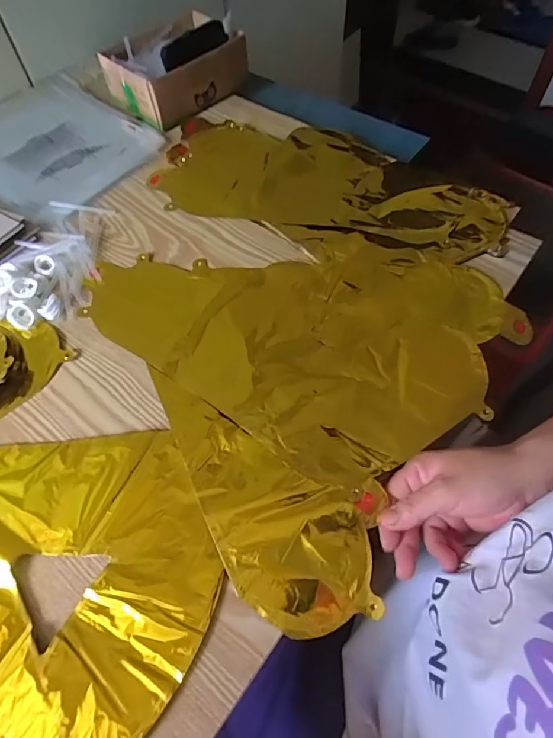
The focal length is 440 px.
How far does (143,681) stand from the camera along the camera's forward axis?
0.309m

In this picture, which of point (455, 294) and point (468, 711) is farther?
point (455, 294)

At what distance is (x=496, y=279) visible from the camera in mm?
506

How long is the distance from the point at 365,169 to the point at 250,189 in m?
0.163

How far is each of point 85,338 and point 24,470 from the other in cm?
14.7

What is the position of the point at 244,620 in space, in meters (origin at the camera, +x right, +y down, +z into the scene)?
(-0.024, 0.187, 0.330)

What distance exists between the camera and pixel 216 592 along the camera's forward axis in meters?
0.339

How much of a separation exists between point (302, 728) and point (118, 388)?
0.374m

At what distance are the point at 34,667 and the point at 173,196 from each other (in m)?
0.527

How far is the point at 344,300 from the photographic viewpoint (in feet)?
1.597

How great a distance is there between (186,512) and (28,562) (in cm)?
12.9

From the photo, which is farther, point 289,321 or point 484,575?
point 289,321

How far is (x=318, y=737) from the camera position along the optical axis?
0.418 metres

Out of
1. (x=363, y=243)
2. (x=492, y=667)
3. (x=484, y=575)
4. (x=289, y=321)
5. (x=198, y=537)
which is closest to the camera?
(x=492, y=667)

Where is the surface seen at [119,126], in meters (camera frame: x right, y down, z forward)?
(-0.234, -0.362, 0.662)

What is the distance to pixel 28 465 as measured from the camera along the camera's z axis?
0.397 metres

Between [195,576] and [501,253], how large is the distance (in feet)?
1.570

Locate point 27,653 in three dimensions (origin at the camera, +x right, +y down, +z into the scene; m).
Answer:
(-0.179, 0.205, 0.320)

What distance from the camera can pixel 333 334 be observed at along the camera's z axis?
1.516ft

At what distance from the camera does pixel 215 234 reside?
1.819ft

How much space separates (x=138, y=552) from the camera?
352 mm

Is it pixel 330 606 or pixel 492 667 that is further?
pixel 330 606

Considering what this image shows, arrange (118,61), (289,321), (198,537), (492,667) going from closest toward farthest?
(492,667), (198,537), (289,321), (118,61)
